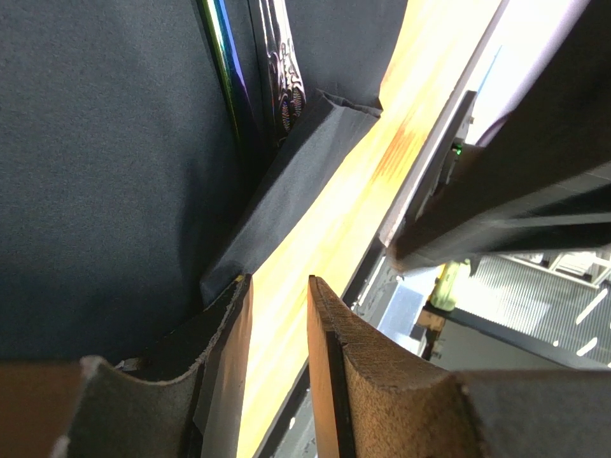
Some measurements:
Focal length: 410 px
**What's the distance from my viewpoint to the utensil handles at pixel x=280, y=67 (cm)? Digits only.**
12.2

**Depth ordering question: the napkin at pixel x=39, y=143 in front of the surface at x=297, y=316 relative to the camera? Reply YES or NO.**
YES.

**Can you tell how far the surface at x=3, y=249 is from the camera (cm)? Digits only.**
6.8

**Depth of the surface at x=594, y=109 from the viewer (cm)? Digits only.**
11.3

